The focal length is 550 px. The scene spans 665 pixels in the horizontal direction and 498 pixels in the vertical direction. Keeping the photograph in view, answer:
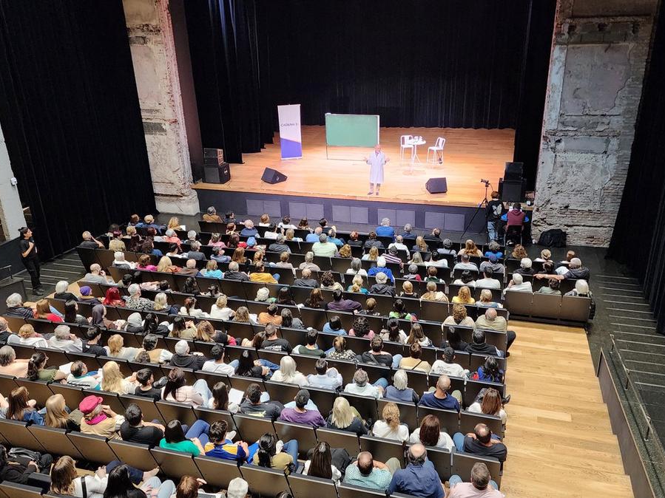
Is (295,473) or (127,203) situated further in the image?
(127,203)

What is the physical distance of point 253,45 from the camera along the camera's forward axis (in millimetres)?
17757

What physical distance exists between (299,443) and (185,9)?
13.0 metres

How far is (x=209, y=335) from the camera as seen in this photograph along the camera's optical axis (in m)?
7.03

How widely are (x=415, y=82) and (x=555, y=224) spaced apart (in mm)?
10054

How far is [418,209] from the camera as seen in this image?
1326 cm

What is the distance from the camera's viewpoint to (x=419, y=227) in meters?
13.5

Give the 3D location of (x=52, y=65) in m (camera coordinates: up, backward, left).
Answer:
(3.96, -12.08, 6.03)

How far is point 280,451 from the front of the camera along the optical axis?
5.36 metres

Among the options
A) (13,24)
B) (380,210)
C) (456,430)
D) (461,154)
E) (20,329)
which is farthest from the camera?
(461,154)

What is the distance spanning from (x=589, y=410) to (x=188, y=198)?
37.1ft

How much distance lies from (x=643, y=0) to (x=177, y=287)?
1008 centimetres

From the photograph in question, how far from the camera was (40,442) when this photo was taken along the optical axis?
5.68 meters

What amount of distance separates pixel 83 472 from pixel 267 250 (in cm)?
567

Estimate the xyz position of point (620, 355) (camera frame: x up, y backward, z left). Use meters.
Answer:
(-1.63, -8.34, -4.42)

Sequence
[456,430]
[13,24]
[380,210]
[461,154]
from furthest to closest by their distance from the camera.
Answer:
1. [461,154]
2. [380,210]
3. [13,24]
4. [456,430]

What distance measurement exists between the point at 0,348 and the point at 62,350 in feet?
2.85

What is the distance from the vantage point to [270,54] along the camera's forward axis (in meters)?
20.5

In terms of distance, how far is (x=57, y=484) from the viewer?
4.66m

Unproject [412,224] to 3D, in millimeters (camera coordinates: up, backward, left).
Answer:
(611, -13532, -1973)

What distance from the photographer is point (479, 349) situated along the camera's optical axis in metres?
6.72

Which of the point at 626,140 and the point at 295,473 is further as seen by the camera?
the point at 626,140

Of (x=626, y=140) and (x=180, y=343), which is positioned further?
(x=626, y=140)
